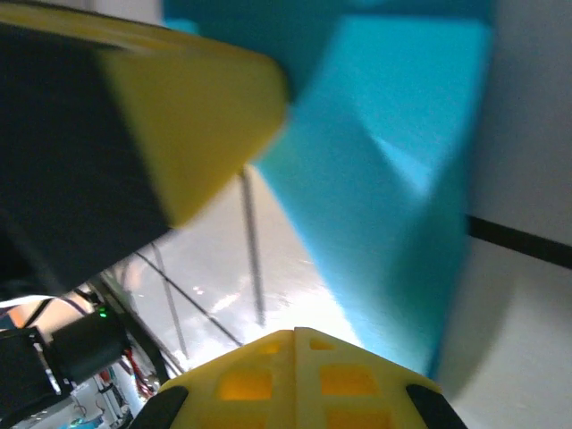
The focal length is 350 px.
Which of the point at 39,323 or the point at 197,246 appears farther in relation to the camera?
the point at 39,323

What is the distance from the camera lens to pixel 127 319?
1.205ft

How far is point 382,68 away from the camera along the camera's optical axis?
6.6 centimetres

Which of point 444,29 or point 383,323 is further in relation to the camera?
point 383,323

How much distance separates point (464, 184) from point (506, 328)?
1.16 inches

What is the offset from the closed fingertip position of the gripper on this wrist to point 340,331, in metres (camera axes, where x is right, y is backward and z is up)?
(0.015, -0.015, 0.000)

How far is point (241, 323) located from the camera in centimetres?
16.1

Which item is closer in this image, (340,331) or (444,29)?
(444,29)

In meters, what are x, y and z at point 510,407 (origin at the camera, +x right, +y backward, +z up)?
(0.047, -0.073, -0.040)

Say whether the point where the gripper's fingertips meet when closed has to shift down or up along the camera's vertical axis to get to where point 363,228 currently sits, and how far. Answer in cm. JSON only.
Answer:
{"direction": "up", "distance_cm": 3.2}

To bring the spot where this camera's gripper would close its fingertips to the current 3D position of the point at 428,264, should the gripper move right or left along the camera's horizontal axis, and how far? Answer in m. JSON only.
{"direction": "right", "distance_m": 0.028}

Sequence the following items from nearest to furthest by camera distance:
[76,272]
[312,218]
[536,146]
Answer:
[536,146] < [76,272] < [312,218]

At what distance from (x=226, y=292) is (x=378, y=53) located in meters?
0.123

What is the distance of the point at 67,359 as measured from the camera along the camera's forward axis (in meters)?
0.339

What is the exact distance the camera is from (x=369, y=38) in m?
0.065

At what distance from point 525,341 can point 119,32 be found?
0.100m

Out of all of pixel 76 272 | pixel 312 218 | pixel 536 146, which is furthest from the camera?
pixel 312 218

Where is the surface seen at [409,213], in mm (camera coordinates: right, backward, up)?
(26, -74, 1)

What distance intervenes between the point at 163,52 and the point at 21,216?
4.0 cm

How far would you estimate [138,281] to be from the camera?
28.2cm

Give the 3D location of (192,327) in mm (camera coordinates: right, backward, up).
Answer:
(-58, -221, -69)

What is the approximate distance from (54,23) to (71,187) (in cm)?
3.2

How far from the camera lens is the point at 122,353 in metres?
0.377

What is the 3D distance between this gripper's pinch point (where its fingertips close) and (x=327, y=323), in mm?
21

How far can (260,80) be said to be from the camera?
7.7cm

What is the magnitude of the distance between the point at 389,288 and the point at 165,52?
70mm

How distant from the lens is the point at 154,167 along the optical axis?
0.065 metres
